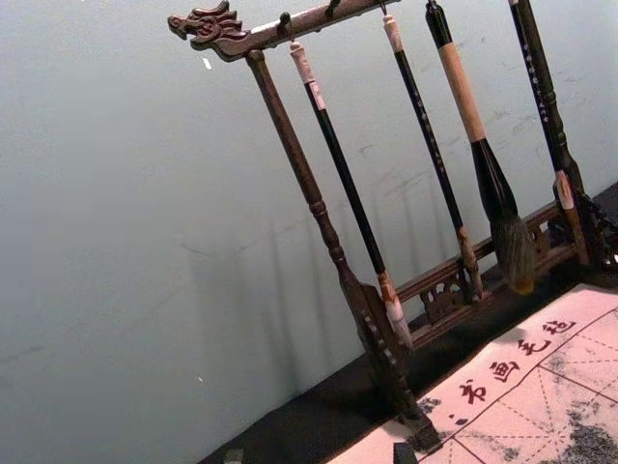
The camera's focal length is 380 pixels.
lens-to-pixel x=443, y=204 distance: 0.438 m
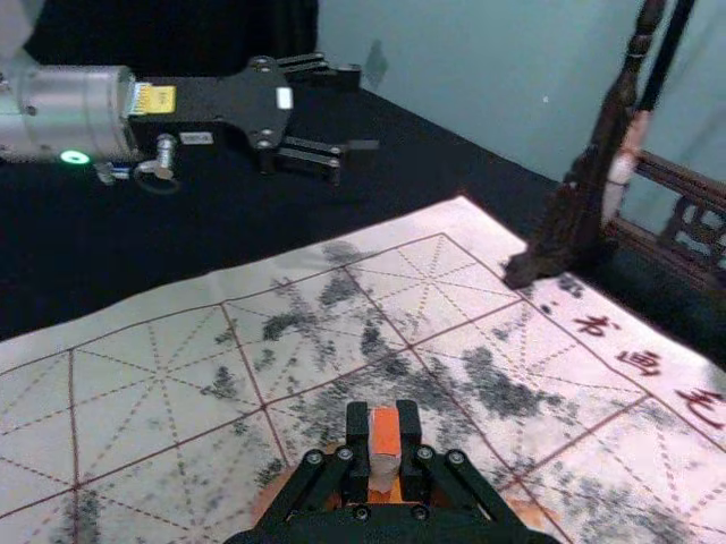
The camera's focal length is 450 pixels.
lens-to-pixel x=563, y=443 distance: 0.231 m
